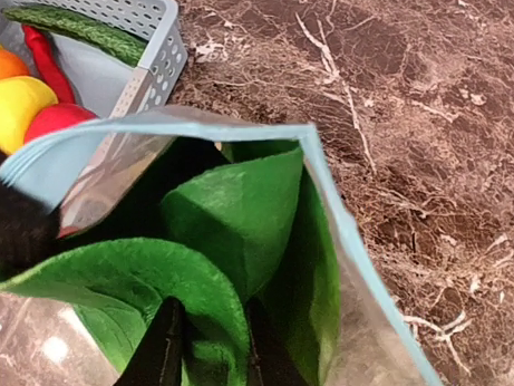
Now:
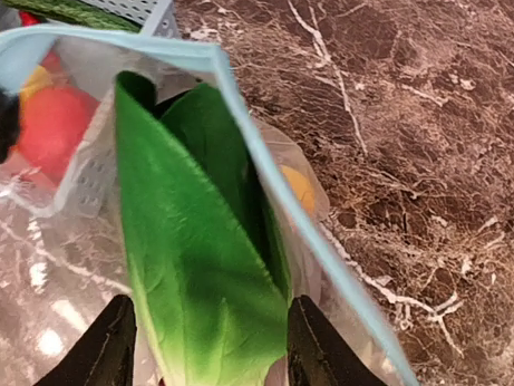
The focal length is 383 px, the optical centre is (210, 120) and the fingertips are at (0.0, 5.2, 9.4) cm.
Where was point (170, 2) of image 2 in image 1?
[174, 18]
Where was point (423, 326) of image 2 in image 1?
[430, 345]
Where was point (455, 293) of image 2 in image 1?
[463, 313]
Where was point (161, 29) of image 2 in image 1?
[166, 46]
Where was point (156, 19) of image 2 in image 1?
[161, 35]
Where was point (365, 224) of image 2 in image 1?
[373, 244]
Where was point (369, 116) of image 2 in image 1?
[378, 134]
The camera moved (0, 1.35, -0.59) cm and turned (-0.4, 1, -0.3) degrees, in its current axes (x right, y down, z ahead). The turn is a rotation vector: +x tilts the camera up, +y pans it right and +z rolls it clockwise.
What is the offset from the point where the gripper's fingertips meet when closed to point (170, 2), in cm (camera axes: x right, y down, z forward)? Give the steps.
Same point in image 1: (174, 18)
Lens distortion: too large to triangulate
Estimated depth: about 29.4 cm
Right of the camera: about -3.2 cm
Down from the camera: about -9.4 cm
Offset = (right, down, depth) - fingertips = (-3.2, -9.4, 29.4) - (0.0, 5.2, 9.4) = (-3.2, -14.6, 20.0) cm
Would the fingertips close on that exact spot? no
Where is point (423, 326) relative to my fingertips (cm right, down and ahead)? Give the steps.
Same point in image 1: (430, 345)
Lens distortion: too large to triangulate
Estimated depth: about 24.2 cm
Right of the camera: about 16.9 cm
Down from the camera: about 16.4 cm
Offset = (right, down, depth) - fingertips = (16.9, 16.4, 24.2) - (0.0, 5.2, 9.4) = (16.9, 11.2, 14.8) cm
Would the fingertips close on that exact spot? no
